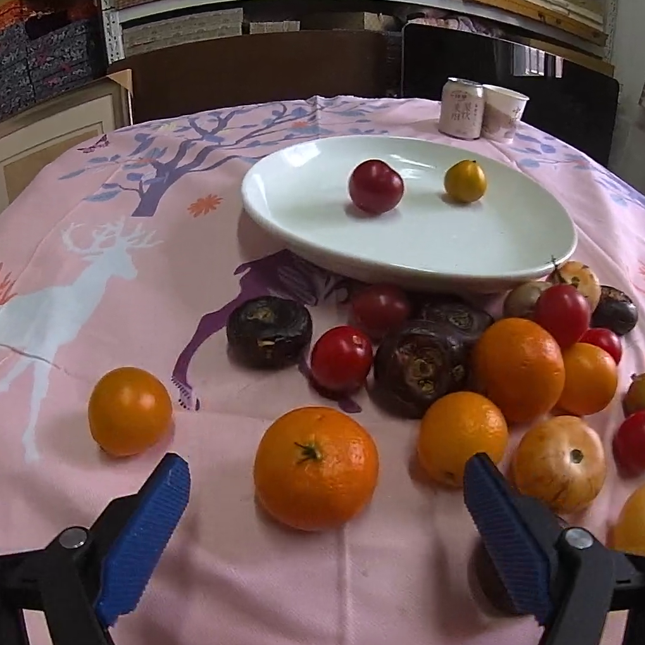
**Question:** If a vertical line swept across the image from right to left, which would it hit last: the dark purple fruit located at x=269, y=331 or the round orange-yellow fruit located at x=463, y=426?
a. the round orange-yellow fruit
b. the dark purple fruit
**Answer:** b. the dark purple fruit

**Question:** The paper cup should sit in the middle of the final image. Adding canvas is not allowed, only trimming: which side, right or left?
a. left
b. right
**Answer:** a. left

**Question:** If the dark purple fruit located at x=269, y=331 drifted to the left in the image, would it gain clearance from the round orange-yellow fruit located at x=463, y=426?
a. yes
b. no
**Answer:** a. yes

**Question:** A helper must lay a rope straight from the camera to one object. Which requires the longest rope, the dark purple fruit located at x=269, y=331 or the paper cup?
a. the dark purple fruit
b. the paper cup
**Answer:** b. the paper cup

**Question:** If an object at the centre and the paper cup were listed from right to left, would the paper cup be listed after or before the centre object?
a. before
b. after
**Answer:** a. before

